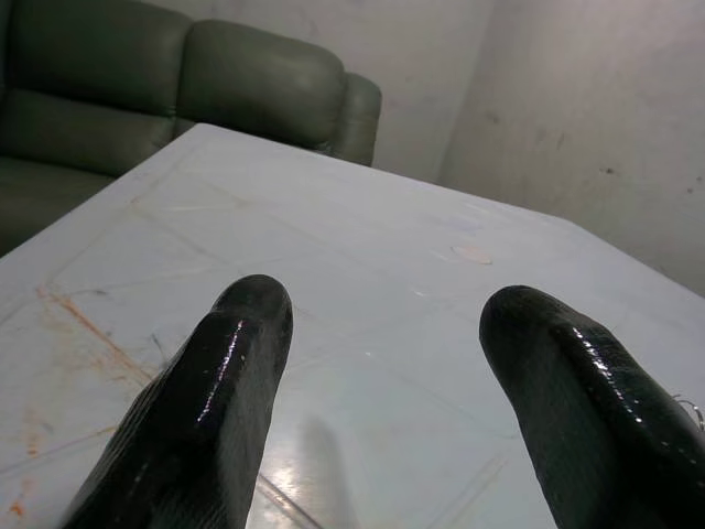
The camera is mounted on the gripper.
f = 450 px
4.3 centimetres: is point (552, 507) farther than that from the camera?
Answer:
Yes
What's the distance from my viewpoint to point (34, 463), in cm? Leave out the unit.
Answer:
15.2
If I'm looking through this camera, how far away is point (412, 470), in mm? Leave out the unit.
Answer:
197
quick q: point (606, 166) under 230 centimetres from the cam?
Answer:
Yes
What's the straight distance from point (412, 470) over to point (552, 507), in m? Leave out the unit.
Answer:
0.131
